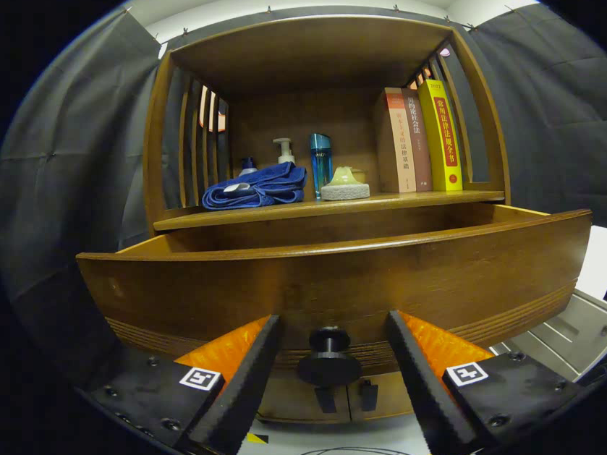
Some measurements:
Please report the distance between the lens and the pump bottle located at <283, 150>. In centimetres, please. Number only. 61.9
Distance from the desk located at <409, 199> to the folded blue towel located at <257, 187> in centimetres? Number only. 25.4
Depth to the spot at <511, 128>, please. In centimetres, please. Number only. 73.4
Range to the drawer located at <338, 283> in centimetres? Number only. 13.9
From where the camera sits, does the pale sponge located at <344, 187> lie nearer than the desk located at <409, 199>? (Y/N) N
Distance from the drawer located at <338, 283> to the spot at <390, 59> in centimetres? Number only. 61.7
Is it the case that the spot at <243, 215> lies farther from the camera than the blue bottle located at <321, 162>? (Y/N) N
